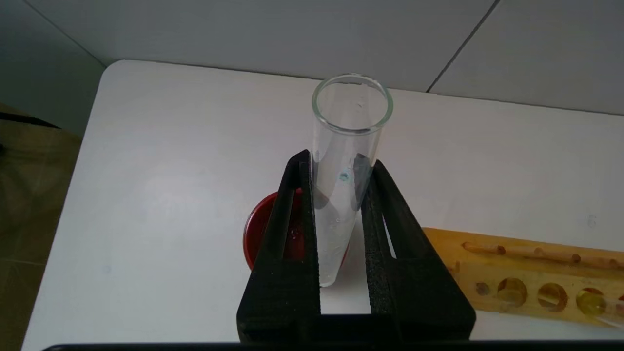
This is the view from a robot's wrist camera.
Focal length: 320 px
- distance from the surface at (x=83, y=260) to the surface at (x=35, y=157): 1.212 m
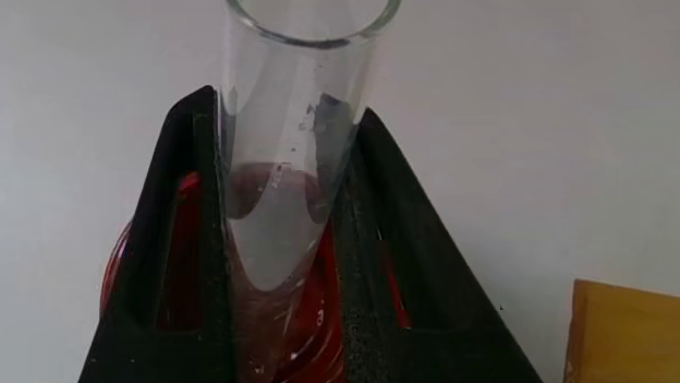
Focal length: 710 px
- distance from the surface at (x=610, y=28) to the surface at (x=548, y=220): 0.088 m
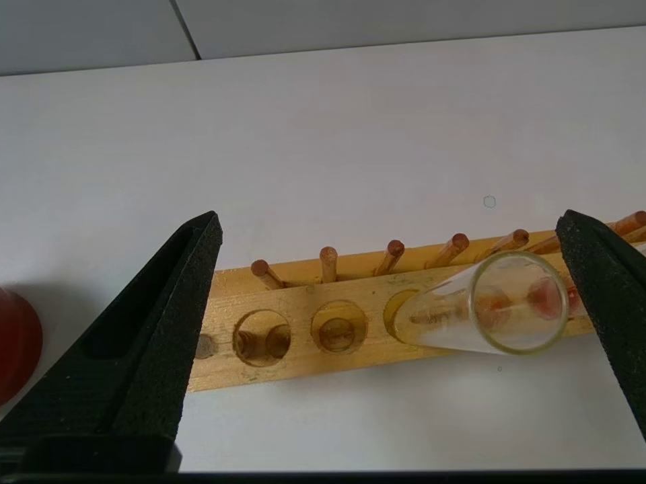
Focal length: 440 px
- distance from the surface at (x=142, y=255) to the surface at (x=191, y=447): 0.117 m
